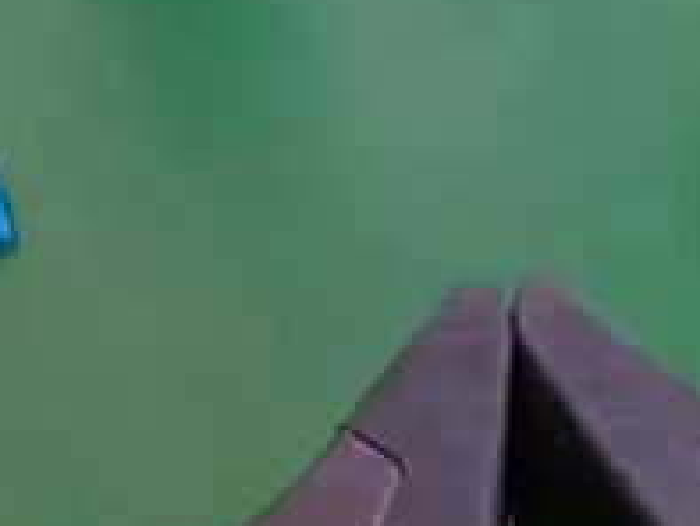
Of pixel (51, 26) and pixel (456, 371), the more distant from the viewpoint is pixel (51, 26).
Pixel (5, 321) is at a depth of 175 millimeters.
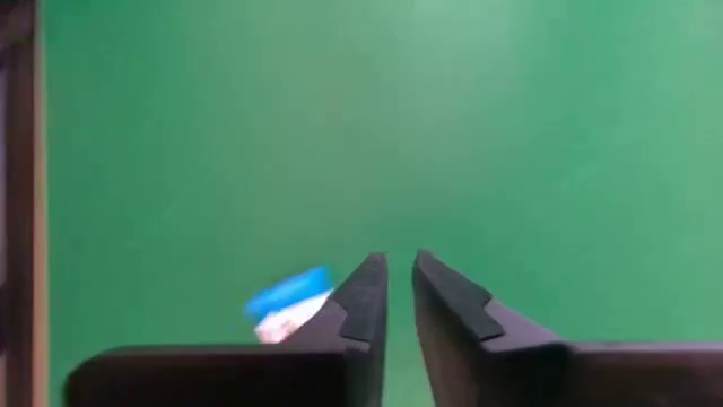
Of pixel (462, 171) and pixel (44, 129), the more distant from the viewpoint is pixel (44, 129).
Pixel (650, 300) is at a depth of 141 millimeters.
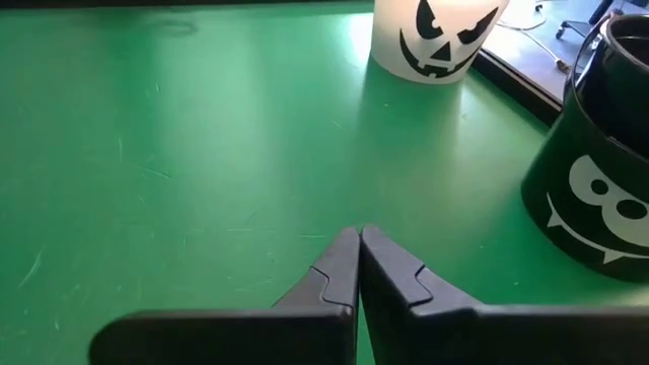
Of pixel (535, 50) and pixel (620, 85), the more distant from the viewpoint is pixel (535, 50).
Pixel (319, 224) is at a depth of 207 millimeters.
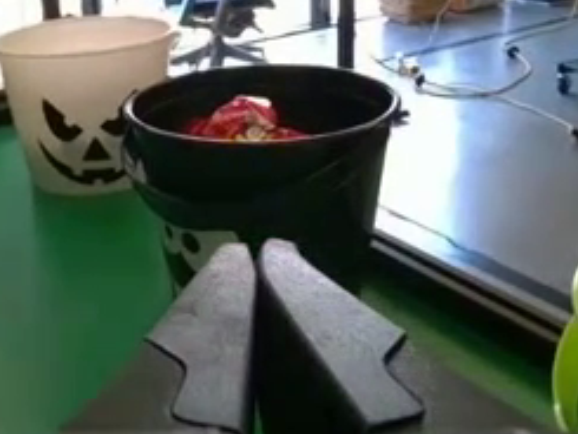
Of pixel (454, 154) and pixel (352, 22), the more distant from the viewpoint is pixel (352, 22).
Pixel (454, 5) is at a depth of 5124 millimeters.
